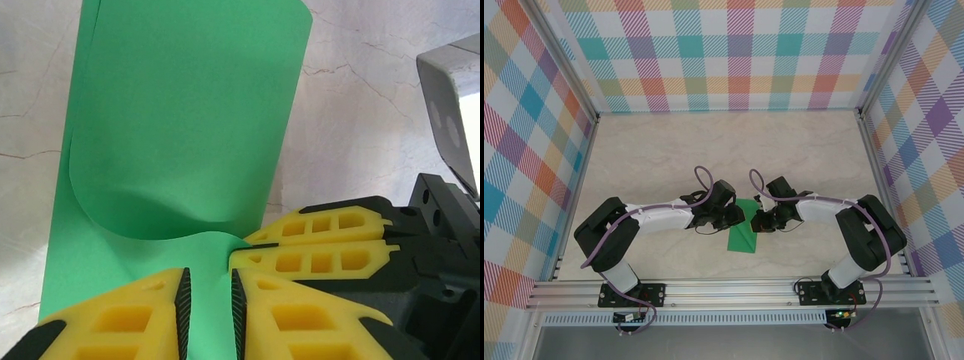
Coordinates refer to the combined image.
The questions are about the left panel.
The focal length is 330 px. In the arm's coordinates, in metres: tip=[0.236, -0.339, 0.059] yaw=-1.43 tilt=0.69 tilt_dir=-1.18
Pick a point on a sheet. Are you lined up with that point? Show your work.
Sheet: at (188, 101)
Going straight down, the gripper lands at: (143, 231)
Gap right in the image ≈ 0.021 m
Gap up in the image ≈ 0.046 m
Image right, in the arm's axes = (cos(yaw), sin(yaw)) = (cos(-1.43), sin(-1.43)) = (0.140, -0.990)
Image up, in the arm's axes = (-sin(yaw), cos(yaw)) = (0.990, 0.140)
Move = gap right · image right + gap up · image up = 0.021 · (0.140, -0.990) + 0.046 · (0.990, 0.140) = (0.048, -0.014) m
Target = tip + move = (0.236, -0.339) + (0.048, -0.014) = (0.284, -0.353) m
Length of the move = √(0.048² + (-0.014)²) = 0.050 m
Lined up (within 0.02 m)? 0.050 ≥ 0.02, so no
